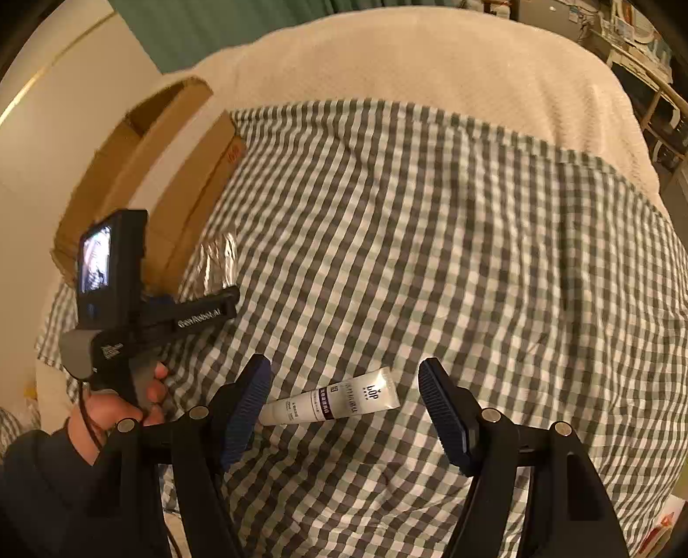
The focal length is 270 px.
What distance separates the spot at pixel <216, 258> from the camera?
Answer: Somewhere near 27.0 centimeters.
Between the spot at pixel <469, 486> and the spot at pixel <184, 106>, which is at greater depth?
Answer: The spot at pixel <184, 106>, it's more distant.
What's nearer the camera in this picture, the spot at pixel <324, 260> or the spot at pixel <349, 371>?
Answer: The nearer one is the spot at pixel <349, 371>.
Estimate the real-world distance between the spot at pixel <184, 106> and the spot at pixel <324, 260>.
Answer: I get 22.7 centimeters.
